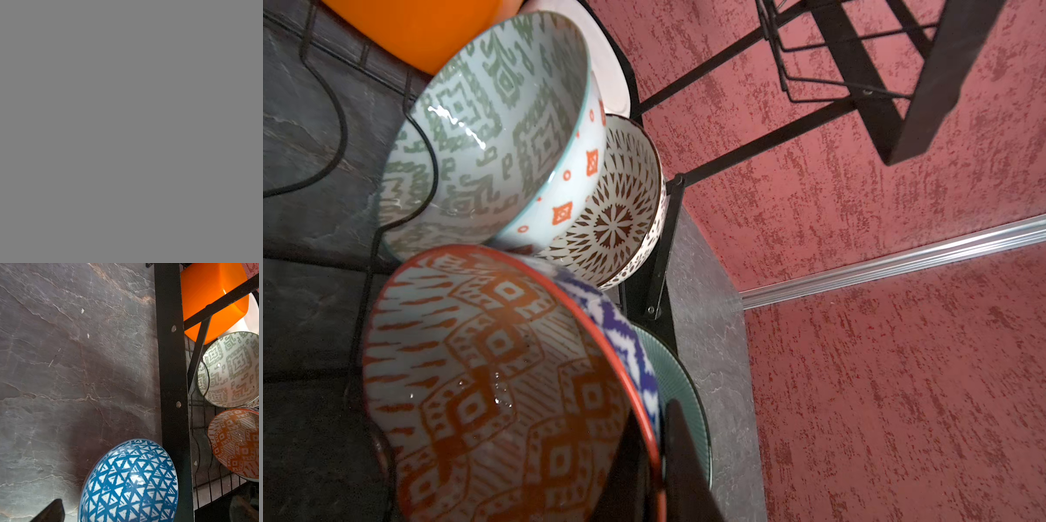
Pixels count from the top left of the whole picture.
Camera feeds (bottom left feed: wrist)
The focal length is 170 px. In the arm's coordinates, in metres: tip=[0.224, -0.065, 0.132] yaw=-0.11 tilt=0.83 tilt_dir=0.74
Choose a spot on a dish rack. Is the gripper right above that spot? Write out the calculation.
Dish rack: pixel (174, 392)
Spot straight below the gripper: (81, 469)
Gap right in the image ≈ 0.100 m
Gap up in the image ≈ 0.089 m
Image right, in the arm's axes = (cos(yaw), sin(yaw)) = (cos(-0.11), sin(-0.11)) = (0.994, -0.110)
Image up, in the arm's axes = (-sin(yaw), cos(yaw)) = (0.110, 0.994)
Move = gap right × image right + gap up × image up = 0.100 × (0.994, -0.110) + 0.089 × (0.110, 0.994) = (0.109, 0.077) m
Target = tip + move = (0.224, -0.065) + (0.109, 0.077) = (0.333, 0.012) m
Distance to move = √(0.109² + 0.077²) = 0.133 m
Lined up (within 0.02 m)? 0.133 ≥ 0.02, so no
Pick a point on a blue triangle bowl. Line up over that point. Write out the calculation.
Blue triangle bowl: pixel (128, 498)
Spot straight below the gripper: (81, 469)
Gap right in the image ≈ 0.056 m
Gap up in the image ≈ -0.038 m
Image right, in the arm's axes = (cos(yaw), sin(yaw)) = (cos(-0.11), sin(-0.11)) = (0.994, -0.110)
Image up, in the arm's axes = (-sin(yaw), cos(yaw)) = (0.110, 0.994)
Move = gap right × image right + gap up × image up = 0.056 × (0.994, -0.110) + (-0.038) × (0.110, 0.994) = (0.051, -0.044) m
Target = tip + move = (0.224, -0.065) + (0.051, -0.044) = (0.275, -0.109) m
Distance to move = √(0.051² + (-0.044)²) = 0.067 m
Lined up to begin with (within 0.02 m)? 0.067 ≥ 0.02, so no
